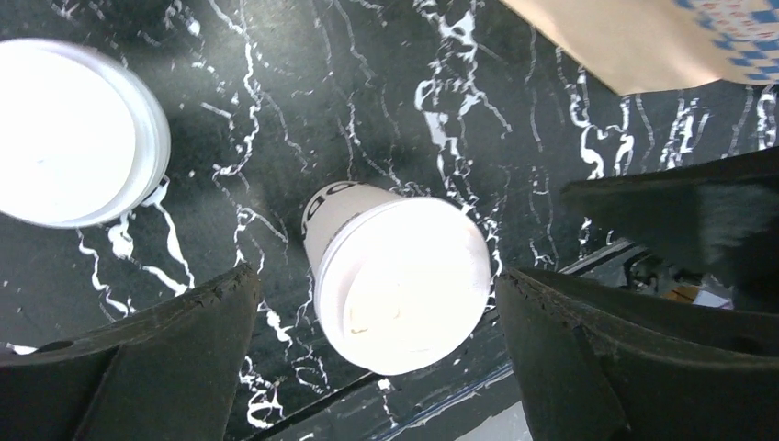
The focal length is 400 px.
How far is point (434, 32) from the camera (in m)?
0.27
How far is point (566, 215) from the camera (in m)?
0.37
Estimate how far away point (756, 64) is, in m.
0.24
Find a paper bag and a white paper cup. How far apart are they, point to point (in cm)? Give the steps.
Paper bag: pixel (653, 45), depth ≈ 27.1 cm
White paper cup: pixel (396, 248), depth ≈ 17.1 cm
Gap across the image ≈ 22.6 cm
Depth gap = 27.1 - 17.1 = 10.0 cm
Total distance = √(gap across the image² + depth gap²) = √(22.6² + 10.0²) = 24.7 cm
